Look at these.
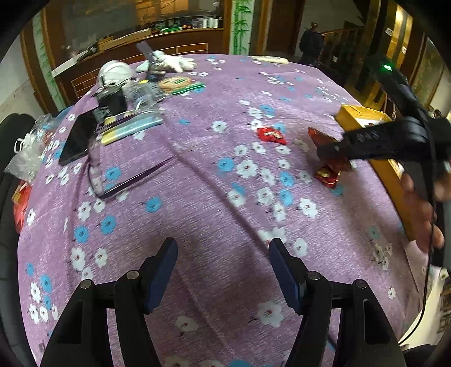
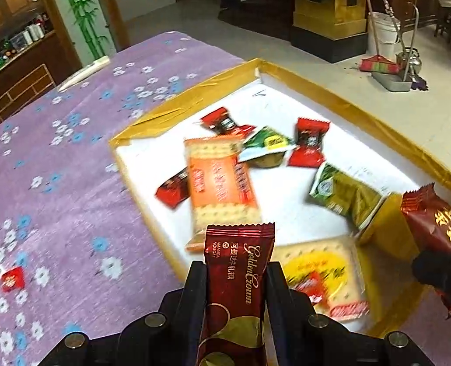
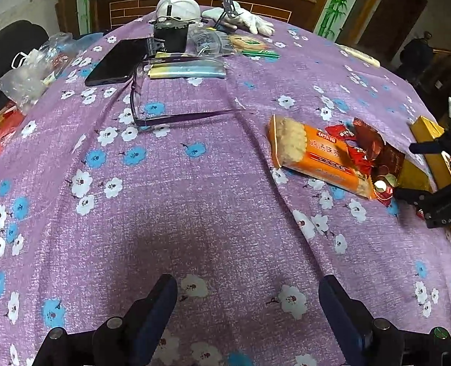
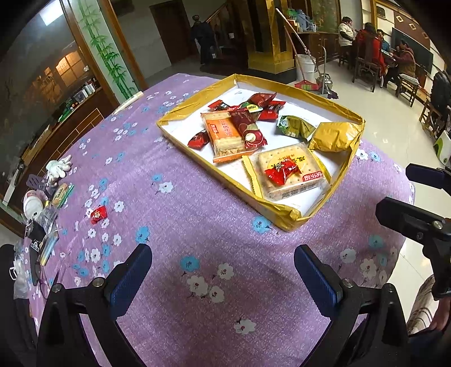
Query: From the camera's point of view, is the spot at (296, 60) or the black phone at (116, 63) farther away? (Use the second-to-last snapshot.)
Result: Between the spot at (296, 60) and the black phone at (116, 63), the one that lies farther from the camera is the spot at (296, 60).
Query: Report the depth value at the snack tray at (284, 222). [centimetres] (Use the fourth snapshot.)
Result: Relative to the camera, the snack tray at (284, 222) sits at a depth of 16.9 cm.
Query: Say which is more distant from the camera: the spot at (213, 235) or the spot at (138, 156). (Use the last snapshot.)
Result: Measured from the camera, the farther of the spot at (213, 235) and the spot at (138, 156) is the spot at (138, 156).
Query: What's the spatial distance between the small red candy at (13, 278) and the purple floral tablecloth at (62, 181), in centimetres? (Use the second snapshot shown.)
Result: The distance separating the small red candy at (13, 278) and the purple floral tablecloth at (62, 181) is roughly 15.2 cm.
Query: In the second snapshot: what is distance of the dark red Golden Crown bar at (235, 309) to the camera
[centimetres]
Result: From where the picture was taken, the dark red Golden Crown bar at (235, 309) is about 10.7 cm away.
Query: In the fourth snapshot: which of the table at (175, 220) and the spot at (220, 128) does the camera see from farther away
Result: Comparing the spot at (220, 128) and the table at (175, 220), the more distant object is the spot at (220, 128).
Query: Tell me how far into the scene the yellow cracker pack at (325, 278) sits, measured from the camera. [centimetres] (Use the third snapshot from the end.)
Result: The distance between the lens and the yellow cracker pack at (325, 278) is 17.6 cm.
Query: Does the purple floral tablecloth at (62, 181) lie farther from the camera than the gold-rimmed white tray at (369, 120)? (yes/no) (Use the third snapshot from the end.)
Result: yes
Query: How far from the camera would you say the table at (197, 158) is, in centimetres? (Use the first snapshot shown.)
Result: The distance from the camera to the table at (197, 158) is 21.2 cm.
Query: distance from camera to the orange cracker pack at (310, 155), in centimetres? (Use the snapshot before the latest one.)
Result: The depth of the orange cracker pack at (310, 155) is 19.7 cm.
